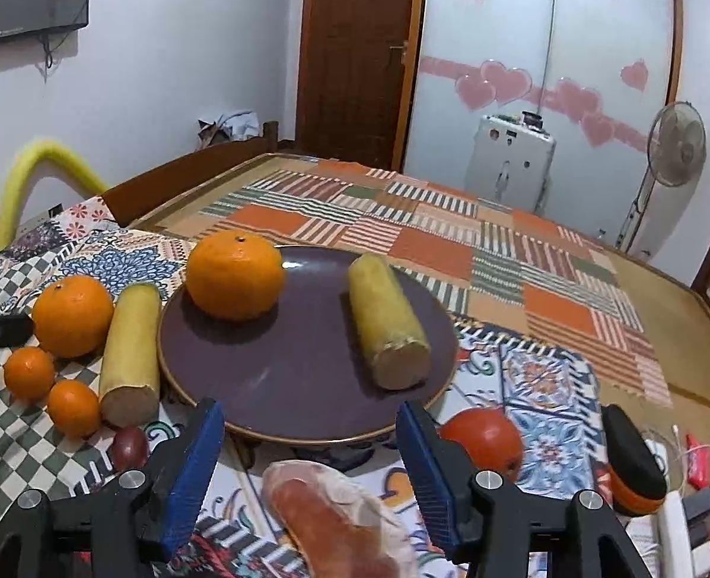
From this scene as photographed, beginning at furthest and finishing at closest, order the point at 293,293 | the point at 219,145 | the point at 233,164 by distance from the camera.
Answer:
1. the point at 233,164
2. the point at 219,145
3. the point at 293,293

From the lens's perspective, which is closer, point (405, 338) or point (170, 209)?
point (405, 338)

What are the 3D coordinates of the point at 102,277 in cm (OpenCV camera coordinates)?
(-23.2, -1.6, 28.4)

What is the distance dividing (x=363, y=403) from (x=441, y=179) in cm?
202.1

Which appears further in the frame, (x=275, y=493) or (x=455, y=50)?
(x=455, y=50)

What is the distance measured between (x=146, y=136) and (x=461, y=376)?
67.05 inches

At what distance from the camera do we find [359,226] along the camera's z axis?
0.863 m

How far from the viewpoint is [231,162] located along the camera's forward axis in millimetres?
1109

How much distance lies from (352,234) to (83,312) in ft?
2.187

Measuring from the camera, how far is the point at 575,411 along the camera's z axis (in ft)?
0.732

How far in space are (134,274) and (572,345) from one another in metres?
0.698

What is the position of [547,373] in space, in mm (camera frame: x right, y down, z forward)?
(153, 62, 255)

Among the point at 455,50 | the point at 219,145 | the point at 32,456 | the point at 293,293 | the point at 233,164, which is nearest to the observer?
the point at 32,456

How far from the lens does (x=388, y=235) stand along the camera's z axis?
33.10 inches

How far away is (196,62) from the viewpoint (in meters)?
1.510

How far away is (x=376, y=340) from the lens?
8.02 inches

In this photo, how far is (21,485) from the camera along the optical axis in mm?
112

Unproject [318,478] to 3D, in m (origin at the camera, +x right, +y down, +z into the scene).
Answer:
(-0.014, 0.081, 0.143)

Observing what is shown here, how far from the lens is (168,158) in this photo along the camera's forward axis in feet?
5.193

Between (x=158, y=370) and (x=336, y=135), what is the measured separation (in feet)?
8.982

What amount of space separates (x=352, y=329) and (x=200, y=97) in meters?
1.942

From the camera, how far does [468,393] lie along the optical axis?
23.0cm

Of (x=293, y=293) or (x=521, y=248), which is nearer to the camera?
(x=293, y=293)
